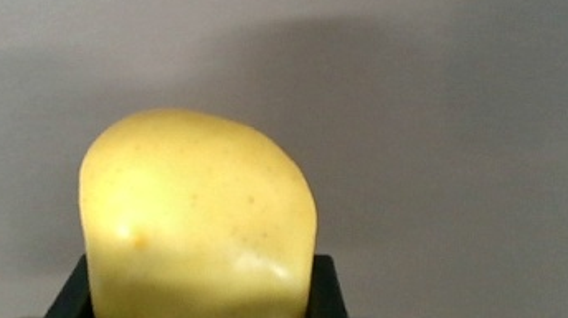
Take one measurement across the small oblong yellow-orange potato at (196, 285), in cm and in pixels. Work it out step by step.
Real size: about 4.3 cm
Endpoints: (91, 285), (307, 285)
Apparent size = 307 - 91 = 216 px
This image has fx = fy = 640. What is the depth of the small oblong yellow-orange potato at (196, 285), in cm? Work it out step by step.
Distance = focal length * real size / apparent size = 640 * 4.3 / 216 = 12.7 cm
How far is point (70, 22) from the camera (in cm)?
20.4
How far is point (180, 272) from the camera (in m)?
0.115
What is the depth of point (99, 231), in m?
0.122
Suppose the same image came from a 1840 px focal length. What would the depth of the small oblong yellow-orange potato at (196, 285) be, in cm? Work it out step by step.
Distance = focal length * real size / apparent size = 1840 * 4.3 / 216 = 36.6 cm
